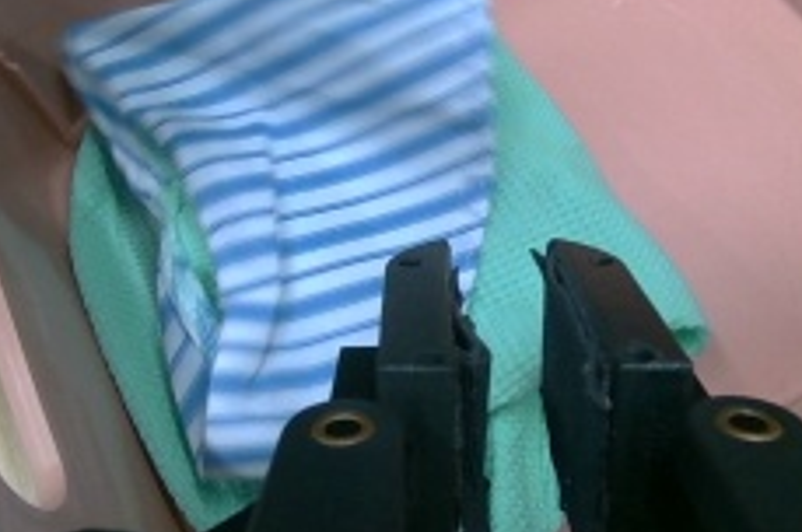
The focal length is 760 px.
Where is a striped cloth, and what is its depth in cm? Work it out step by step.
Position in the image: (288, 89)
Opposite edges: (162, 247), (491, 139)
Apparent size = sqrt((491 - 162)**2 + (247 - 139)**2) = 346 px
True size ~ 8.3 cm
Distance = focal length * true size / apparent size = 760 * 8.3 / 346 = 18.2 cm
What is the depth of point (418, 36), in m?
0.180
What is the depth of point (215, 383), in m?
0.162
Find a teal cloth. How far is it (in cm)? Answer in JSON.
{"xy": [555, 201], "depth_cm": 18.5}
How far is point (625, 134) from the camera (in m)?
0.223
